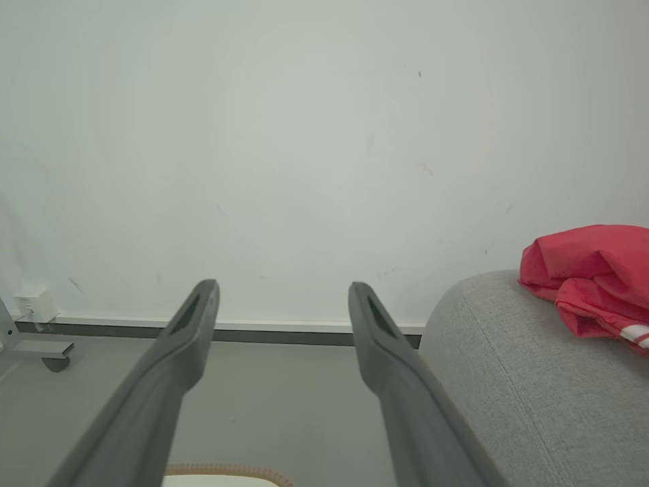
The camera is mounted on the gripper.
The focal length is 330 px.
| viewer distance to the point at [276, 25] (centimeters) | 57.9 |
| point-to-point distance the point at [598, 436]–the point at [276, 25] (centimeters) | 67.3 |
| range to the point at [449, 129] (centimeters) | 62.5 |
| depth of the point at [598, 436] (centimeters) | 23.9 |
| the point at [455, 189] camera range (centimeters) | 66.4 |
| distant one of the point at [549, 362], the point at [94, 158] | point at [94, 158] |
